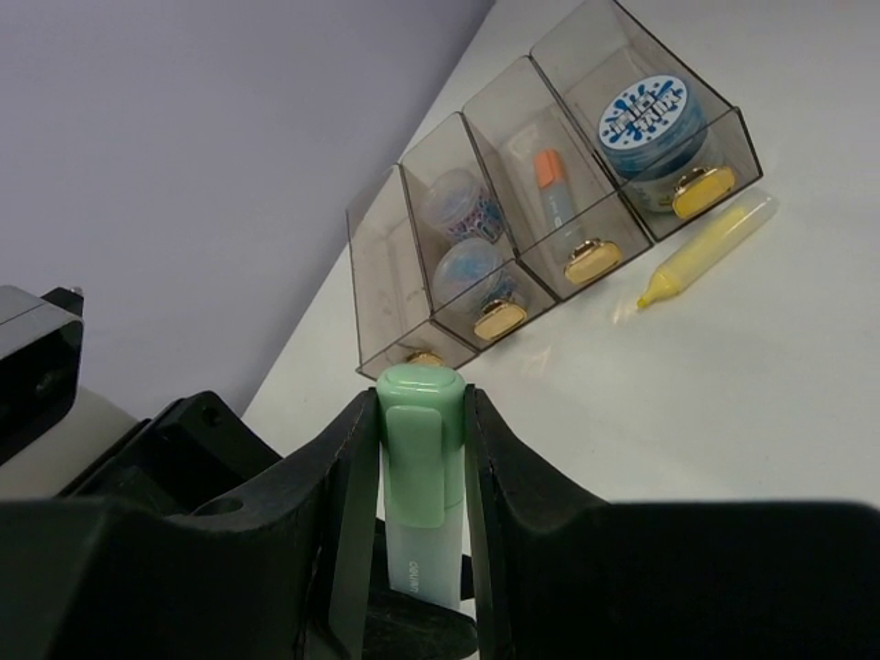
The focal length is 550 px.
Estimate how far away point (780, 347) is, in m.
0.301
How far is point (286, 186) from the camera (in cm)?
63.2
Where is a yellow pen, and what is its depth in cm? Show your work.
Position in the image: (752, 206)
Endpoints: (693, 237), (715, 263)
Span in pixels = √((715 - 693)² + (263 - 237)²) = 34 px
Actual span ≈ 2.2 cm
Distance from the camera = focal length · actual span / span in pixels = 550 · 2.2 / 34 = 35.6 cm
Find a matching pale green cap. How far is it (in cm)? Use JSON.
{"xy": [420, 398], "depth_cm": 13.7}
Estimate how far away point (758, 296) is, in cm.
32.1
